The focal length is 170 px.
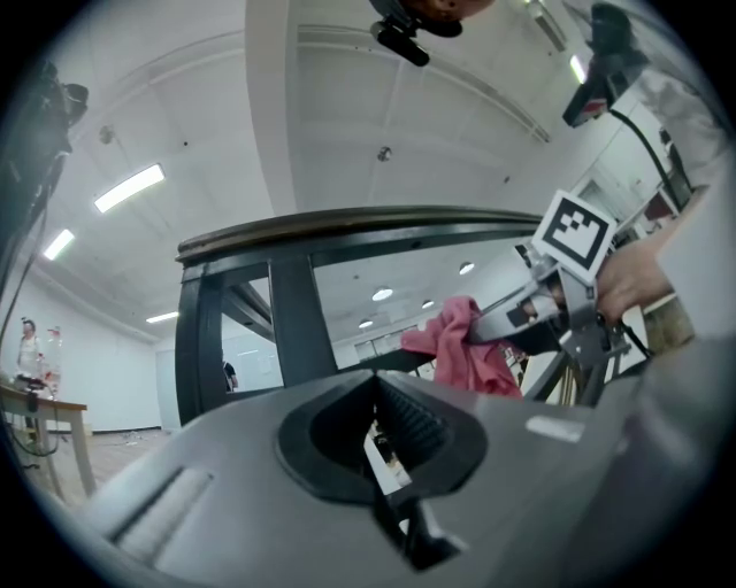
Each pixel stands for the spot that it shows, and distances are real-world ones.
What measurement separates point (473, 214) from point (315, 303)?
0.41 meters

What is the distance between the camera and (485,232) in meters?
0.37

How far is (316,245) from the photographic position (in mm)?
252

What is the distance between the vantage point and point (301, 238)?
0.25 m

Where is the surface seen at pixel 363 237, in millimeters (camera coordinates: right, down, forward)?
(-6, -78, 274)

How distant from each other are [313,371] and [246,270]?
6.67 inches

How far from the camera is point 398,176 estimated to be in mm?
2290

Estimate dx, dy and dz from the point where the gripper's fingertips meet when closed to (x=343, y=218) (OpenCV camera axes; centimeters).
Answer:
(-4.7, -16.1, 16.0)

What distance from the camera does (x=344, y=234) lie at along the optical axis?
0.27 metres

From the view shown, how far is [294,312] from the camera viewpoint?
19.6 centimetres

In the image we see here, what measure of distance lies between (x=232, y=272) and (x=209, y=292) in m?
0.05

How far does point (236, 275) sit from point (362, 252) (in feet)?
0.65

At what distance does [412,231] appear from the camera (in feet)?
1.00

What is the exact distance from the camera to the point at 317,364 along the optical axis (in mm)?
172

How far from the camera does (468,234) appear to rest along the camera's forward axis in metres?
0.35

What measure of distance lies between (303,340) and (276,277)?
0.09 m

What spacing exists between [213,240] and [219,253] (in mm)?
25

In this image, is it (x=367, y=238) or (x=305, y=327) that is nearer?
(x=305, y=327)

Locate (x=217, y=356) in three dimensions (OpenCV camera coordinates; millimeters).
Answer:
(-199, 96, 178)

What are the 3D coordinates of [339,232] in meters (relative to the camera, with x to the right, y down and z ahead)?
(-0.044, -0.084, 0.269)

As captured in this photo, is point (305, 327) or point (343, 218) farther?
point (343, 218)

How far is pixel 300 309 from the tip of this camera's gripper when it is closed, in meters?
0.13
